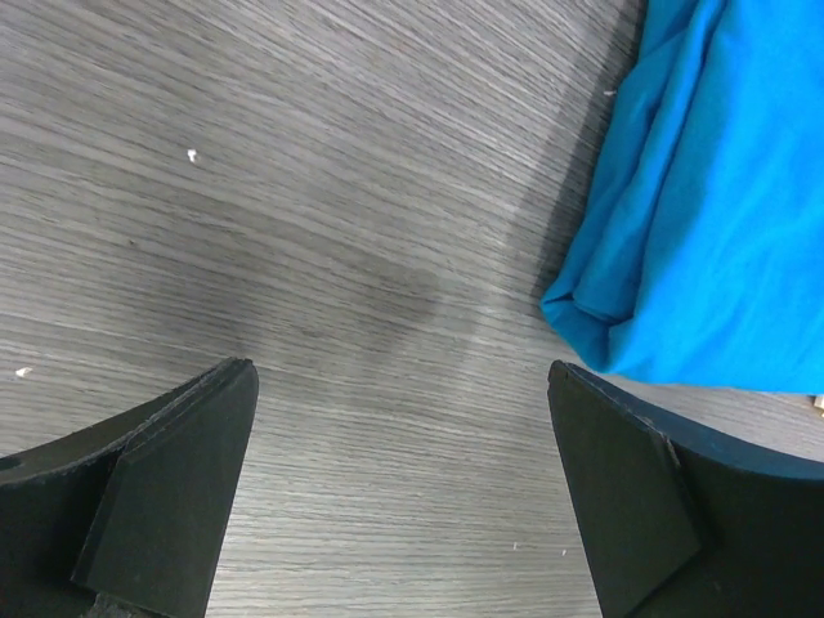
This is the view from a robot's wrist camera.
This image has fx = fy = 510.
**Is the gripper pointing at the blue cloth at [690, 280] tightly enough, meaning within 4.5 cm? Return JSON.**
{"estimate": false}

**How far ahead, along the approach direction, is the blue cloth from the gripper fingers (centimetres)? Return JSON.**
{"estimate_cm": 3.1}

